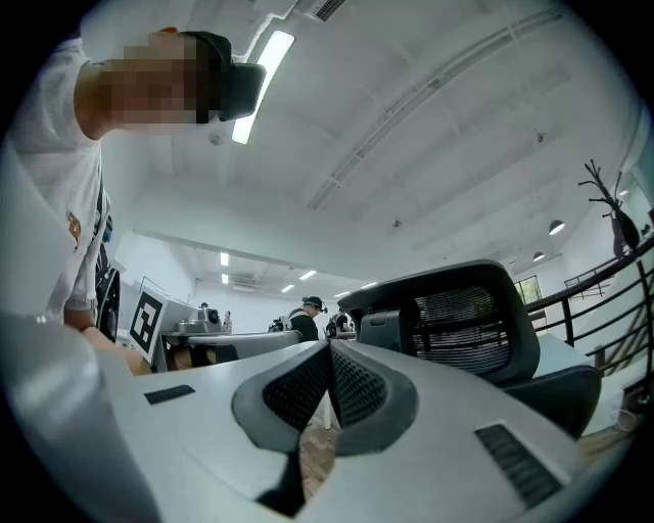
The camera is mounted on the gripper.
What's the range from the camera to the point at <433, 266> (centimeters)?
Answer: 610
